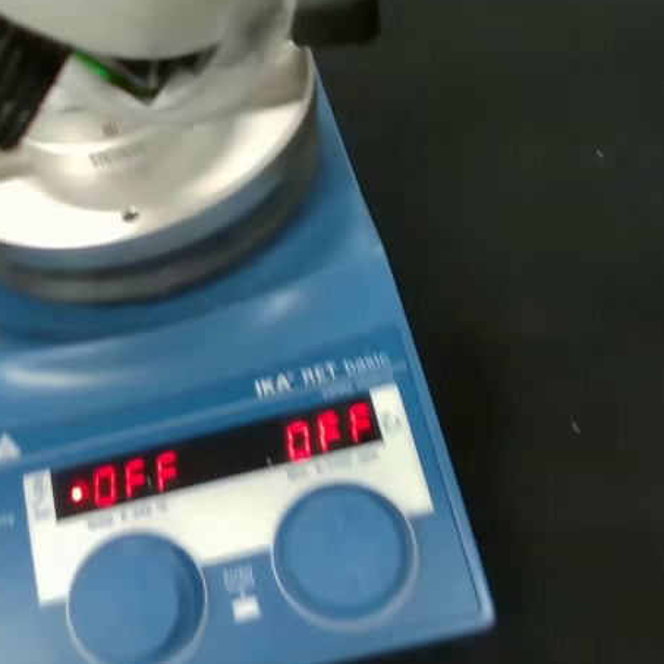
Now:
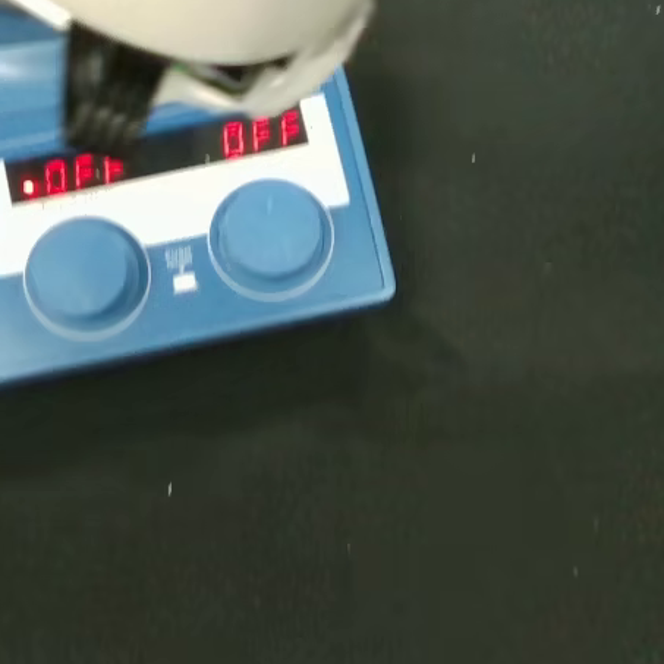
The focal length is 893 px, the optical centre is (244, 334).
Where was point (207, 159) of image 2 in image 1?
[269, 462]
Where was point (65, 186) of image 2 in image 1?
[114, 496]
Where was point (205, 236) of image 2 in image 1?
[268, 551]
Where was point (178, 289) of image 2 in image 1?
[238, 616]
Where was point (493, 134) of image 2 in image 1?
[591, 398]
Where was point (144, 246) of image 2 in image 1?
[199, 565]
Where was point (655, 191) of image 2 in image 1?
out of view
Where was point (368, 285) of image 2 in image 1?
[462, 608]
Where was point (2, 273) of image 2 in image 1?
[43, 600]
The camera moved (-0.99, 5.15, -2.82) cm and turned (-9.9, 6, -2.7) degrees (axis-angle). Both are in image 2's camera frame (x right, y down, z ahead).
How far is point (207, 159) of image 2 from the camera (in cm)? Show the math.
Match in image 1: (269, 462)
Lens distortion: small
Corrected for the turn = (269, 462) rotated by (9.9, -6, 2.7) degrees = (173, 306)
Disparity in y = 306 - 159 = 147 px
Pixels from centre = 306 - 334 = -28 px
Depth = (focal length * move down - pixels from centre * move ahead) / disparity = (893 * 5.15 - (-28) * (-2.82)) / 147 = (4598.95 - 78.96) / 147 = 4519.99 / 147 = 30.7 cm
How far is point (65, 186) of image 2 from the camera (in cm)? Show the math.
Match in image 1: (114, 496)
Lens distortion: small
Corrected for the turn = (114, 496) rotated by (9.9, -6, 2.7) degrees = (15, 333)
Disparity in y = 333 - 186 = 147 px
Pixels from centre = 333 - 334 = -1 px
Depth = (focal length * move down - pixels from centre * move ahead) / disparity = (893 * 5.15 - (-1) * (-2.82)) / 147 = (4598.95 - 2.82) / 147 = 4596.13 / 147 = 31.3 cm
